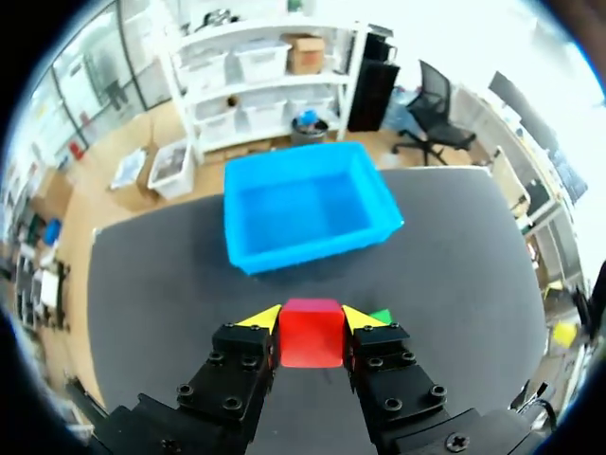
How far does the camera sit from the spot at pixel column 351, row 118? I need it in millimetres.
~1464 mm.
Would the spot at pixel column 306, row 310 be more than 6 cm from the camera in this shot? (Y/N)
Y.
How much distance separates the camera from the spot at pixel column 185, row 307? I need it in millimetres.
~240 mm.
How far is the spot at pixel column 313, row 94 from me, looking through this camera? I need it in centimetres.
~122.7 cm.
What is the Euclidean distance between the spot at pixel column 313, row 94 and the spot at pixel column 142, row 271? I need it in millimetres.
~1493 mm.
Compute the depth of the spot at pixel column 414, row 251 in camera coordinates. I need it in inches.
~12.4 in.
